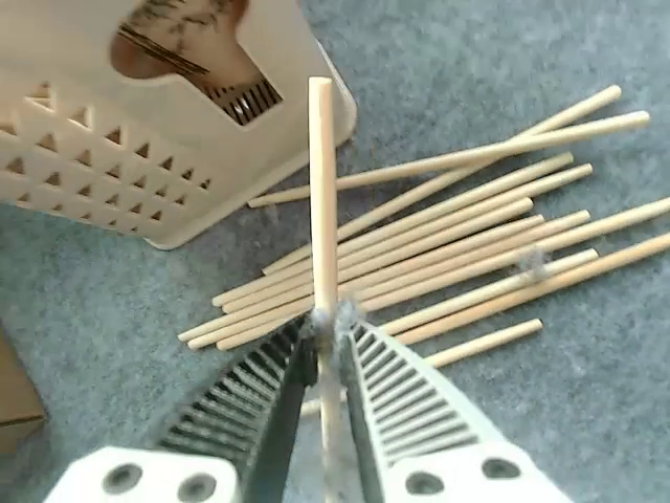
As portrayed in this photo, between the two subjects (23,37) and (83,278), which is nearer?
(23,37)

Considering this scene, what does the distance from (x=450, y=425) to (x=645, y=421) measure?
0.160 metres

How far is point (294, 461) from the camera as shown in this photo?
235 mm

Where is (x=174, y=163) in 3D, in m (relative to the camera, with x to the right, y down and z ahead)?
(-0.070, -0.038, 0.207)

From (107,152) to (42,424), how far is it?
19.3cm

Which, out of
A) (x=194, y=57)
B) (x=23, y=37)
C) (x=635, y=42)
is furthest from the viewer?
(x=635, y=42)

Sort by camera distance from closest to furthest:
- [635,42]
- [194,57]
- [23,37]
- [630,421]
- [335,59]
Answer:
[23,37] < [194,57] < [630,421] < [635,42] < [335,59]

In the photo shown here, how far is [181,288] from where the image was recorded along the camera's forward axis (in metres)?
0.269

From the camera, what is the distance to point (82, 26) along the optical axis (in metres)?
0.127

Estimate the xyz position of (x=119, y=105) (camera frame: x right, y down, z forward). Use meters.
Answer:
(-0.073, -0.049, 0.161)

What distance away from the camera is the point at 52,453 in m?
0.274

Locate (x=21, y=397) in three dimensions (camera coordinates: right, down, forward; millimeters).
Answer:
(-180, 85, 272)

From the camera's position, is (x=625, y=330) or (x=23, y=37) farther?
(x=625, y=330)

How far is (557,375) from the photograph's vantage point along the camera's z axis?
21.0 centimetres

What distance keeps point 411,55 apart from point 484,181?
7.9cm

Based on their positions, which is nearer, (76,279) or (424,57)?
(424,57)

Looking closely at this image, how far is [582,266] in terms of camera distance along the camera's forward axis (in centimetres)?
21.2

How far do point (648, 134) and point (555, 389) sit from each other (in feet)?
0.402

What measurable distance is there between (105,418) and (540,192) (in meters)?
0.261

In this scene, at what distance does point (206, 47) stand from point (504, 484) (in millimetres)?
156

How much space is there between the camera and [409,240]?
0.770 ft

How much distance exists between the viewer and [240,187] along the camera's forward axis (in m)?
0.254

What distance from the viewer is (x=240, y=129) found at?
20.7cm
